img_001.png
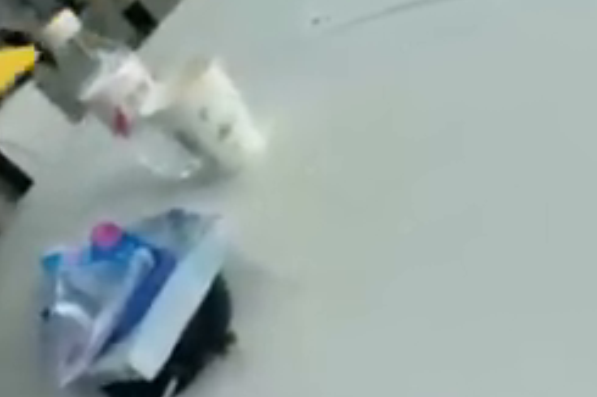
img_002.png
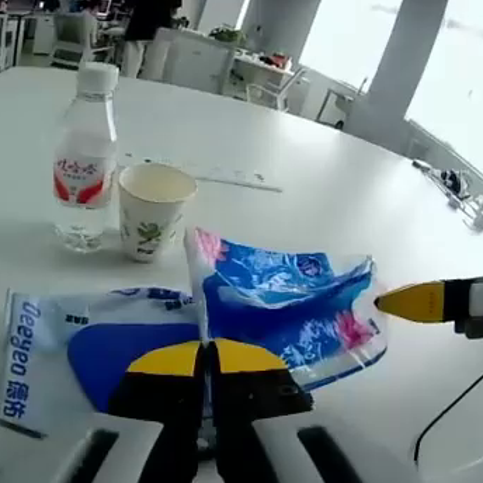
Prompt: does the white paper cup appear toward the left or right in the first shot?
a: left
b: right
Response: a

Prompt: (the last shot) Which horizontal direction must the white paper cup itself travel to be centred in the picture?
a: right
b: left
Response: a

